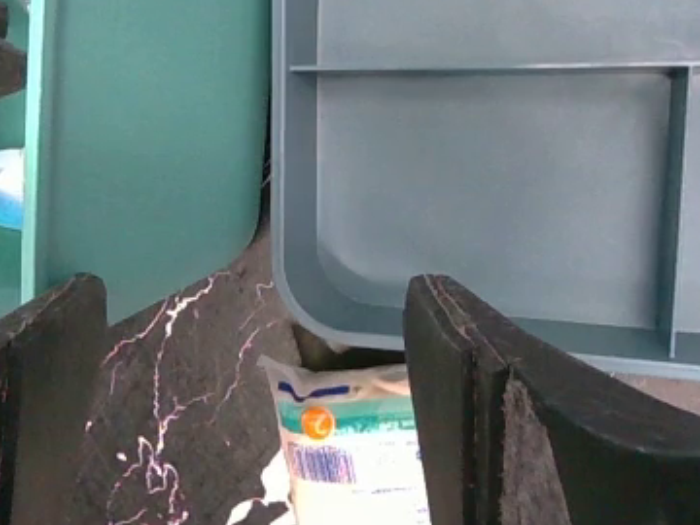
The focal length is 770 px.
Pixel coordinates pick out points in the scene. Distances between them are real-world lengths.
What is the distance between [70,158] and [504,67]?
12.2cm

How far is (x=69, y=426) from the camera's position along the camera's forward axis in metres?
0.12

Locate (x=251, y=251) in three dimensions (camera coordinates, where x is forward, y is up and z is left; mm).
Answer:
(254, 4, 33)

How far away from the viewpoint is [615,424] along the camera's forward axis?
0.247 ft

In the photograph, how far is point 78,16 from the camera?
129mm

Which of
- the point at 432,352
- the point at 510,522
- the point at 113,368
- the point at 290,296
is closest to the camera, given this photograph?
the point at 510,522

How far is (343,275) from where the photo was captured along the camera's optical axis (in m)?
0.24

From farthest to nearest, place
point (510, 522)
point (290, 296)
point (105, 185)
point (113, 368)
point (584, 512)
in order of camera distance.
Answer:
point (113, 368) → point (290, 296) → point (105, 185) → point (510, 522) → point (584, 512)

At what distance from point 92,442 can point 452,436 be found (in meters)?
0.21

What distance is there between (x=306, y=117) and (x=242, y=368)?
0.09 m

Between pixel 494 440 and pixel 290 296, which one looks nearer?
pixel 494 440

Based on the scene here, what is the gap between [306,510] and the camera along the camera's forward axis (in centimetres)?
23.6

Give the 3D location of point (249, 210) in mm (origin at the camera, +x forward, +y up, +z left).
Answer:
(237, 16, 31)

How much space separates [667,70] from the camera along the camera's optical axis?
210 millimetres

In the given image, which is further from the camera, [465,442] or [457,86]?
[457,86]

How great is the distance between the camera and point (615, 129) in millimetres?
217

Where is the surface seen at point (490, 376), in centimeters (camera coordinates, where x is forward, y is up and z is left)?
(9.3, -1.3, -1.6)

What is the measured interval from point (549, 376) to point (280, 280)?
135 millimetres

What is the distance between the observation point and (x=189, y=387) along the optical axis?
269 mm

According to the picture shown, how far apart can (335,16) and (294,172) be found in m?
0.05

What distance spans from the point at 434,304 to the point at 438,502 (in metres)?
0.03

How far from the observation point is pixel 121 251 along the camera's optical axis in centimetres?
16.1

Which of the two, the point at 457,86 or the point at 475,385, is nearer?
the point at 475,385
